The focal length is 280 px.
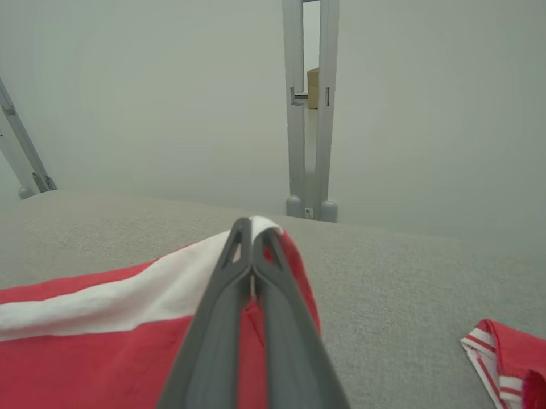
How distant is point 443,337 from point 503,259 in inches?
6.30

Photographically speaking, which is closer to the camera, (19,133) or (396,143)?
(396,143)

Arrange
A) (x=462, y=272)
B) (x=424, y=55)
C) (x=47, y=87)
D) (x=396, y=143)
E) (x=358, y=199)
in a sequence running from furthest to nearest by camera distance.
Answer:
1. (x=47, y=87)
2. (x=358, y=199)
3. (x=396, y=143)
4. (x=424, y=55)
5. (x=462, y=272)

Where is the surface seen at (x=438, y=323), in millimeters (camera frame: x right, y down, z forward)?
(148, 108, 267)

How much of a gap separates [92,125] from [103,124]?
47 millimetres

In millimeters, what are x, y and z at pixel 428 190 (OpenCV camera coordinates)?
(326, -31, 626)

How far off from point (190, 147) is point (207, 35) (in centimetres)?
27.9

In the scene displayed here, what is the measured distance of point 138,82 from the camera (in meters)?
0.689

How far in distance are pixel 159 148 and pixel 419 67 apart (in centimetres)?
64.8

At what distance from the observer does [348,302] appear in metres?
0.287

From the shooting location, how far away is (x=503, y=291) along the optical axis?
0.993 feet

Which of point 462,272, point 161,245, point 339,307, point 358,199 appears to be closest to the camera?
point 339,307

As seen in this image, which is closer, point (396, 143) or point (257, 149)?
point (396, 143)

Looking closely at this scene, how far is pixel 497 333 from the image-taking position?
0.230 meters

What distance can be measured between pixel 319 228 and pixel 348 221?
335 millimetres

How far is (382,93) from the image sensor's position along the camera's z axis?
1.818 feet

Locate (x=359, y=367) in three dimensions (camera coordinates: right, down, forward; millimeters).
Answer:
(69, 131, 232)

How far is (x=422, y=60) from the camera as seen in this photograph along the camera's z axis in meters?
0.509

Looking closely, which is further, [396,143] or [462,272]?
[396,143]

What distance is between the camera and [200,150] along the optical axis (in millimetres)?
743

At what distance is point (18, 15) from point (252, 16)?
2.291ft

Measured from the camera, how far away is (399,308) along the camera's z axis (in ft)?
0.923

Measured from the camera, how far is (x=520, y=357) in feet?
0.696
